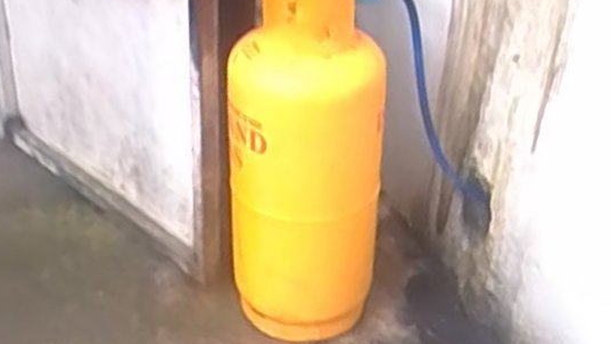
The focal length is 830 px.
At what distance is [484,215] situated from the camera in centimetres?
199.7

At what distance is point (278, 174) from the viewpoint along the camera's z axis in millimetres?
1753

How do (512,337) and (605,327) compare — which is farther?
(512,337)

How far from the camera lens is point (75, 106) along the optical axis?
8.103ft

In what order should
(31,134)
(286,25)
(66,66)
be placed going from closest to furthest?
(286,25) < (66,66) < (31,134)

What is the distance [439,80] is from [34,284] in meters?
1.227

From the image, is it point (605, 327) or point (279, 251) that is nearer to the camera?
point (605, 327)

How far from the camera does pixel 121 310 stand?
2084 mm

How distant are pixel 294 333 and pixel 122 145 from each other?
0.739 meters

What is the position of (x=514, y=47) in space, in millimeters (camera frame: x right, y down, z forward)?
(441, -264, 1786)

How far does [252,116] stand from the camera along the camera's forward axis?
1.735 meters

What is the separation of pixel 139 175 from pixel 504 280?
100.2 cm

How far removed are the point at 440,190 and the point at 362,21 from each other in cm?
47.1

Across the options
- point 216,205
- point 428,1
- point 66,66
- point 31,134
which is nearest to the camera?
point 216,205

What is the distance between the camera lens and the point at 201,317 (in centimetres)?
208.6

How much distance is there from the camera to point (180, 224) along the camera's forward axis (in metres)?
2.166

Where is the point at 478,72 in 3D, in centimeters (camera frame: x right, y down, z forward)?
(38.4, -22.3, 187.8)

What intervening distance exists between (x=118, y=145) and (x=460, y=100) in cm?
95.2

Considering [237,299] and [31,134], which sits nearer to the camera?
[237,299]

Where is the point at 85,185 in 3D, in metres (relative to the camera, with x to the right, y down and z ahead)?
(-0.678, 0.042, 2.515)

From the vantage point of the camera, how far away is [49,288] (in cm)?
218.6

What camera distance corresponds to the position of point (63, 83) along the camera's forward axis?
247.8 centimetres

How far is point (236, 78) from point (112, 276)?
74.1 centimetres
